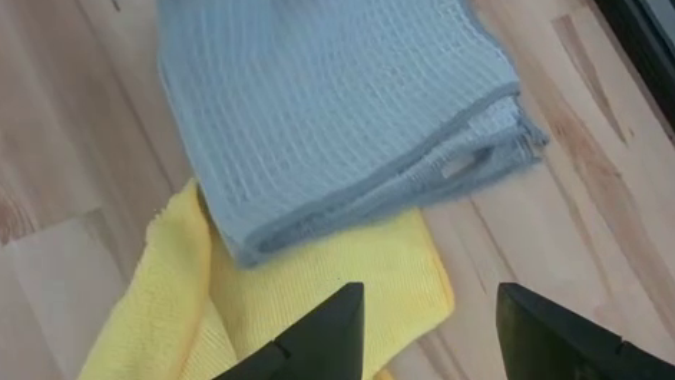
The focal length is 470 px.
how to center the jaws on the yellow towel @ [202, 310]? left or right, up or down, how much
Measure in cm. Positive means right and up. -9.4, -5.6
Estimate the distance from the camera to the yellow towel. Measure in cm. 20.8
